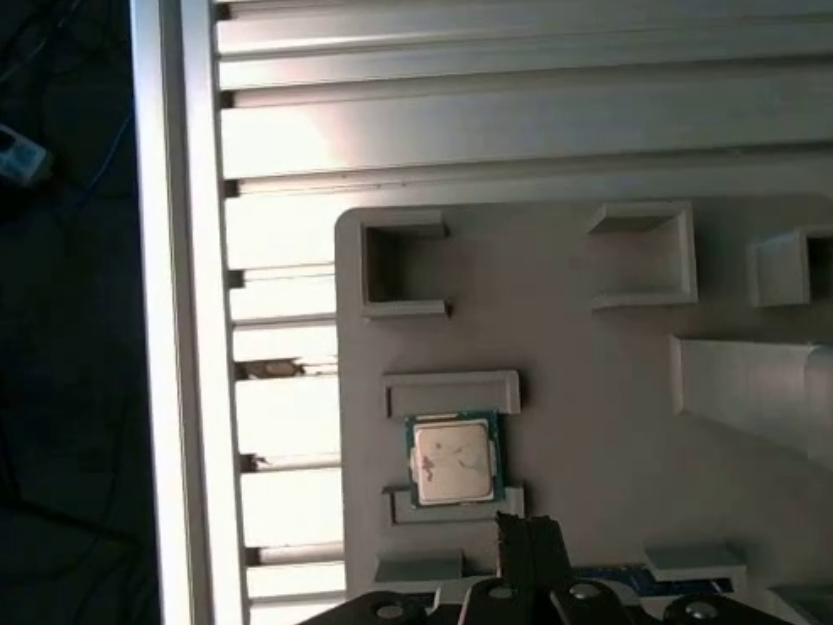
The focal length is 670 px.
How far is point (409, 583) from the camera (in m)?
0.260
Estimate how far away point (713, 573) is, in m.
0.258
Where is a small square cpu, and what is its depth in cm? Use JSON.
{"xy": [455, 453], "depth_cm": 26.8}
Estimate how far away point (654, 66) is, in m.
0.297
